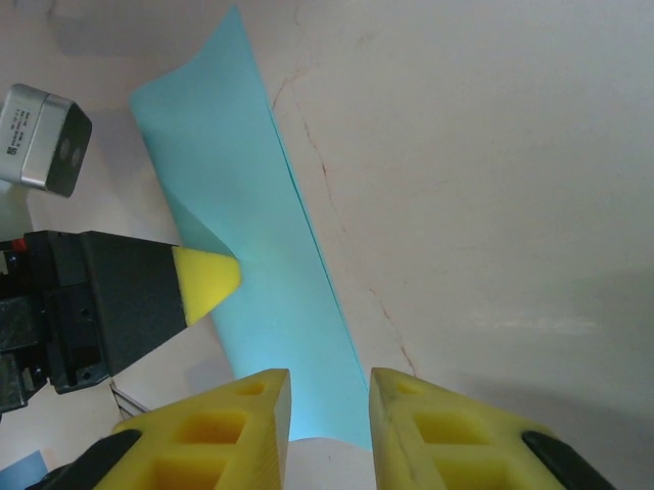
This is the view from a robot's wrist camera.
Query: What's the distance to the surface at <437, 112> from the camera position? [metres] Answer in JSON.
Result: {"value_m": 0.107}
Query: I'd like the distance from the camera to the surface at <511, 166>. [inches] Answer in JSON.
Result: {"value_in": 3.8}
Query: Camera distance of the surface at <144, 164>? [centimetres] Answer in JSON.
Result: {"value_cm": 27.1}
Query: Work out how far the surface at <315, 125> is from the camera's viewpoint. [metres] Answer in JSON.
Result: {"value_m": 0.142}
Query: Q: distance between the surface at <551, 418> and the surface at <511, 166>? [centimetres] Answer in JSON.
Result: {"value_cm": 7.1}
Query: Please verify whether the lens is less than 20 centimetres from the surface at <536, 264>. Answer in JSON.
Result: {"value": true}
